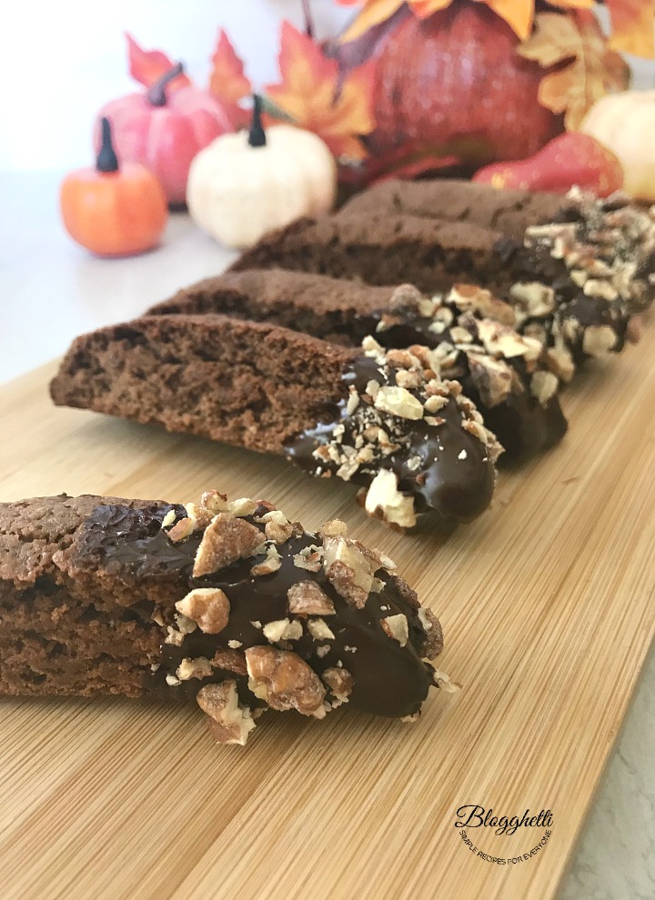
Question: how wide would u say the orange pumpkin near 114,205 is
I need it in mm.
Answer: 43

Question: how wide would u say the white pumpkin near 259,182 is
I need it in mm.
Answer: 68

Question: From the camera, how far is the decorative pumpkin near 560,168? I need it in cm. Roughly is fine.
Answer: 54

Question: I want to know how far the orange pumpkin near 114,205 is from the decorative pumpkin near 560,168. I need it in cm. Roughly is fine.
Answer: 19

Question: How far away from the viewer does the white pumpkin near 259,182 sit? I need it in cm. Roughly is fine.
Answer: 54

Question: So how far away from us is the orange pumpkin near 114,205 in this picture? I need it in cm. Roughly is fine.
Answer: 51

